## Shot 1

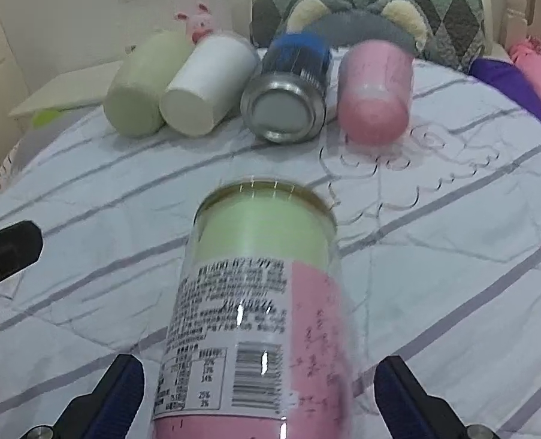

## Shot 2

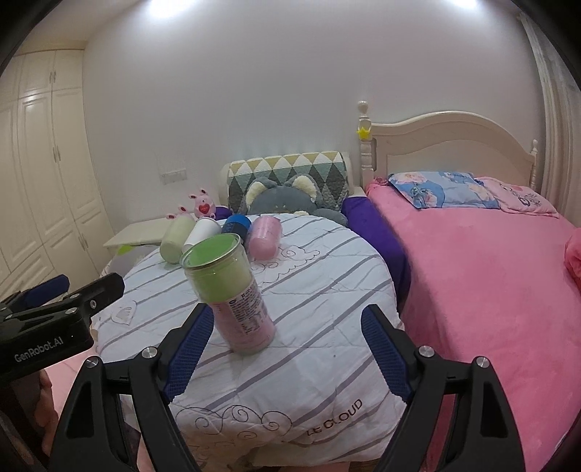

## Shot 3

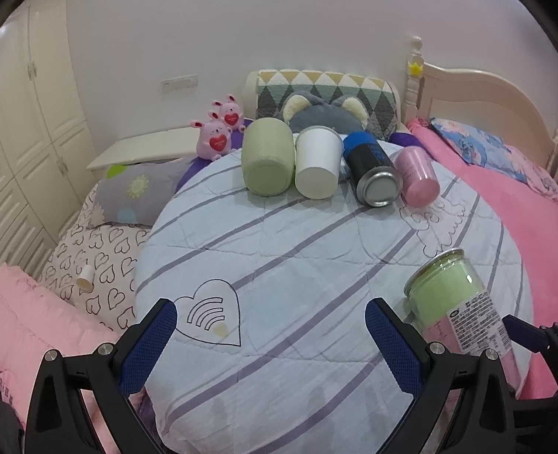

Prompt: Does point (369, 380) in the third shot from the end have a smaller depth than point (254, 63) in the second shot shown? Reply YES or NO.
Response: YES

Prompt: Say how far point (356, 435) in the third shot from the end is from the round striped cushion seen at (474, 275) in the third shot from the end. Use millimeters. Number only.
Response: 106

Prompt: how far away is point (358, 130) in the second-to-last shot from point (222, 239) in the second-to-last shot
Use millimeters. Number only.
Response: 1167

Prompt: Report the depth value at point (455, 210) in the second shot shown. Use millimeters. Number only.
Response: 822

